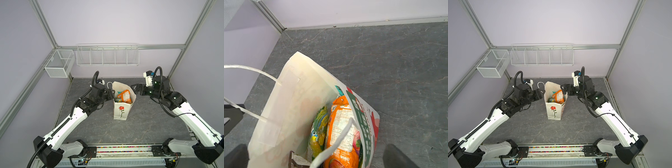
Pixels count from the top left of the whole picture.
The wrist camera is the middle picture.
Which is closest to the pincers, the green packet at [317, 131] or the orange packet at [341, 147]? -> The orange packet.
